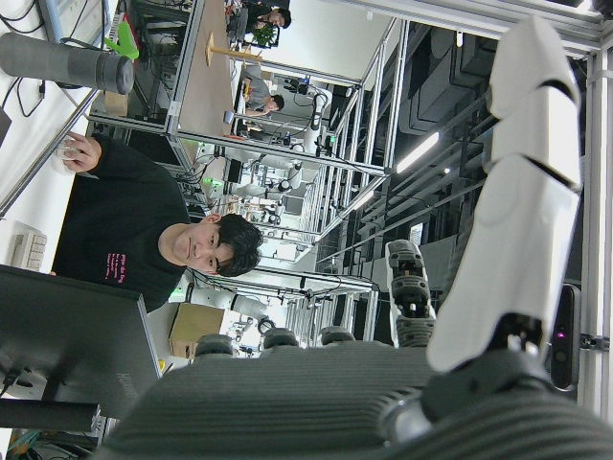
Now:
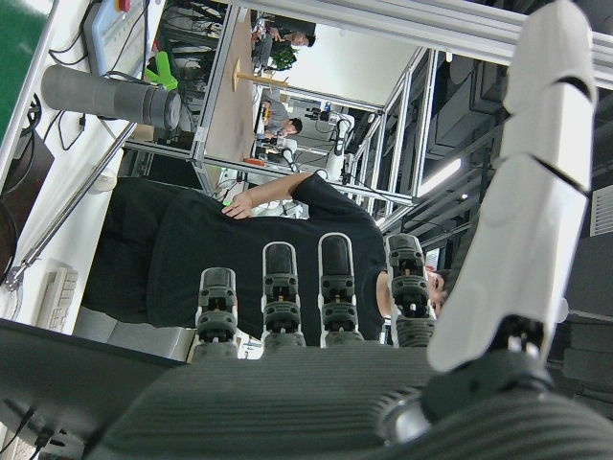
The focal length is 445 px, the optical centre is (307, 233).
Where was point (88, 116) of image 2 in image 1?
[48, 83]
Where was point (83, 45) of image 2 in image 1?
[39, 14]
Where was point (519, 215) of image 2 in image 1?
on the gripper
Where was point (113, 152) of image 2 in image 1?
[75, 120]
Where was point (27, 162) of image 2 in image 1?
out of view
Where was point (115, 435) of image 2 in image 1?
on the gripper
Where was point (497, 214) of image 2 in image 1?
on the gripper
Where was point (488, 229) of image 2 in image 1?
on the gripper
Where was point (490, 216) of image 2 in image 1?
on the gripper
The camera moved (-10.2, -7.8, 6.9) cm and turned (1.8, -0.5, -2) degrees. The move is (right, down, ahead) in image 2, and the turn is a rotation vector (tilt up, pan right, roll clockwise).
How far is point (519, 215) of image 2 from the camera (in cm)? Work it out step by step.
In image 1: it moves with the camera, so can't triangulate
Estimated depth ≈ 9.9 cm
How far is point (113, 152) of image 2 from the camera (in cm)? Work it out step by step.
In image 1: (75, 120)
Lens distortion: small
Corrected for the turn = (75, 120) rotated by (-1.8, 0.5, 2) degrees = (85, 127)
Shift in x = 85 - 113 = -28 px
Pixels from centre = 85 - 307 = -222 px
Depth = (focal length · move right - pixels from centre · move ahead) / shift = (445 · (-10.2) - (-222) · 6.9) / (-28) = (-4539 - (-1531.8)) / (-28) = -3007.2 / (-28) = 107.4 cm
